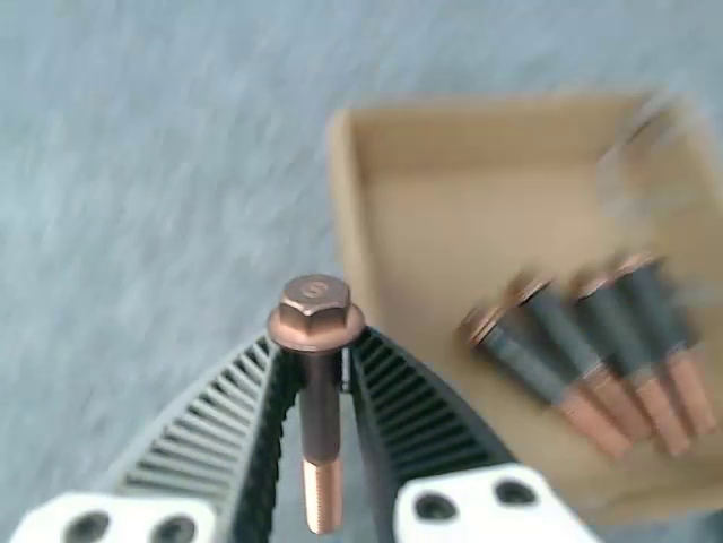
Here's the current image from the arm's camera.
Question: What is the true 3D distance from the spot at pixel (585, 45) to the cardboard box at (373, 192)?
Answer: roughly 6.7 inches

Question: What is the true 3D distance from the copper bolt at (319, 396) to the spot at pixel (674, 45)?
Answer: roughly 12.7 inches

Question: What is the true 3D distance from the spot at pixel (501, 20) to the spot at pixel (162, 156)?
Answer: roughly 8.7 inches

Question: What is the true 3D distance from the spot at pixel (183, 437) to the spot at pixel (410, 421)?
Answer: roughly 1.6 inches

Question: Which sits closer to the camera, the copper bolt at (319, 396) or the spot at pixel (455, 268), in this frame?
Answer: the copper bolt at (319, 396)

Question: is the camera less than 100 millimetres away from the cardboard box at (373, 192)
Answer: no

